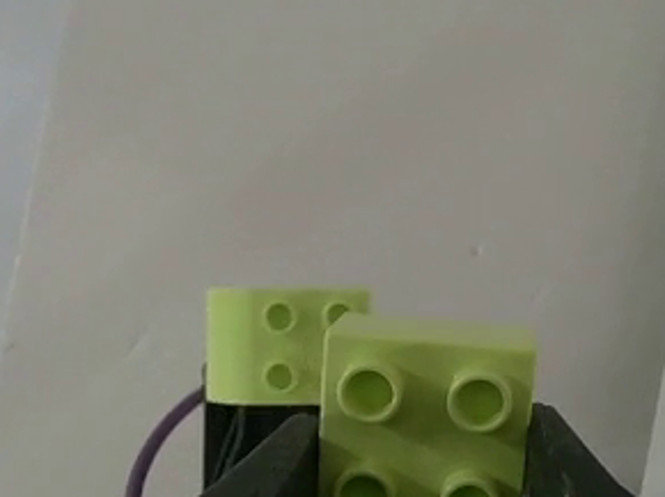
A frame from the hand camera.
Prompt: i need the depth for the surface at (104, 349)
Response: 31.5 in

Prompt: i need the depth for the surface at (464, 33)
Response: 31.5 in

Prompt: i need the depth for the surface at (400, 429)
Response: 5.3 in

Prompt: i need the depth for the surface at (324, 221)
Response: 31.4 in

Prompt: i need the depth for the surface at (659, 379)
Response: 30.6 in

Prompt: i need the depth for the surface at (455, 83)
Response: 31.4 in

